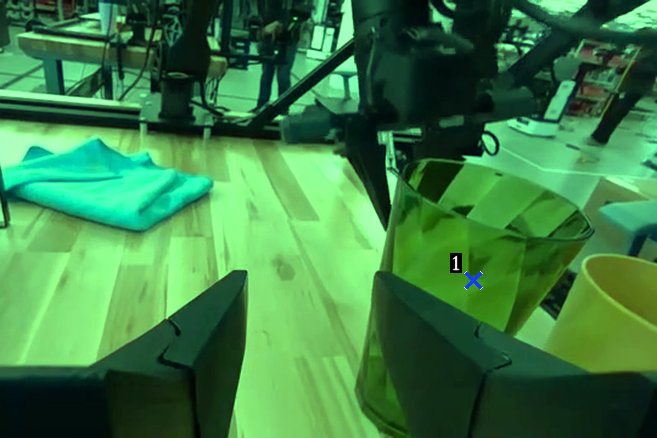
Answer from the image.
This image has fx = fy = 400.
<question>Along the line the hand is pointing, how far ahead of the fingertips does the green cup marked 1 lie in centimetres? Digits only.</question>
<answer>6.5</answer>
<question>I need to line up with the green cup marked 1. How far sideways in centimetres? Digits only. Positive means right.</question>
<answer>+7.9</answer>
